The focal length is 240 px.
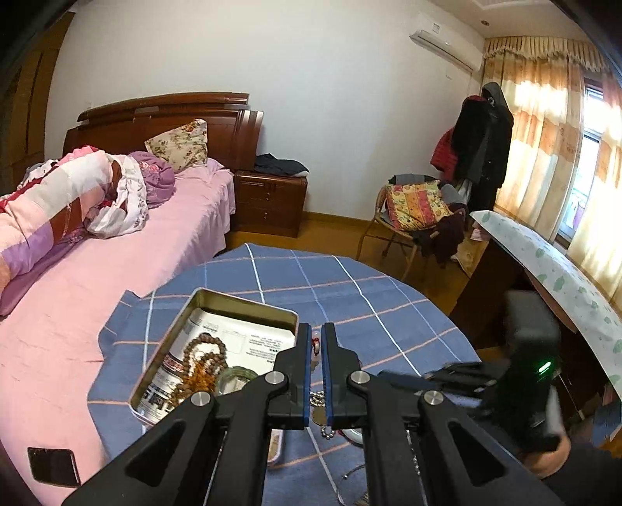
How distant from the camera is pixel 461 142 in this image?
1446 millimetres

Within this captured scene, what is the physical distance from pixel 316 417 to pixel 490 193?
6.706 feet

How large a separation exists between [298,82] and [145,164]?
136.3 cm

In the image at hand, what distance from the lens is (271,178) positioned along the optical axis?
1.602 m

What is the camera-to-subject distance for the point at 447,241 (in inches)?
49.20

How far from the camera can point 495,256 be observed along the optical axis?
3.309ft

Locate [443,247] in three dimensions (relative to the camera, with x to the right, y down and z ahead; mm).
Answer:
(773, -124, 1272)

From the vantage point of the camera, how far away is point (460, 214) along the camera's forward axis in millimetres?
1249

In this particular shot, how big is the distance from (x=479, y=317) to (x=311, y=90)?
2.025 metres

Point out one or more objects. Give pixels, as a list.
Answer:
- ball chain (321, 401)
- pale green bangle (233, 376)
- dark phone (55, 465)
- pink bed (78, 311)

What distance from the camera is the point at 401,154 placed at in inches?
77.69

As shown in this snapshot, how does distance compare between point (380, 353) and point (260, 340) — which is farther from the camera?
point (380, 353)

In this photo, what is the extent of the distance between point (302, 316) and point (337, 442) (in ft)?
0.652

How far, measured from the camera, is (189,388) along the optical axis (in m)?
0.207

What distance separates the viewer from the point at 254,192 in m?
1.606

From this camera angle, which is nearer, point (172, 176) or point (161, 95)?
point (172, 176)

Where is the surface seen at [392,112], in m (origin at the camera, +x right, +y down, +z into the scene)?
(0.712, -1.402, 1.734)

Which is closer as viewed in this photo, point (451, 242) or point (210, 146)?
point (451, 242)
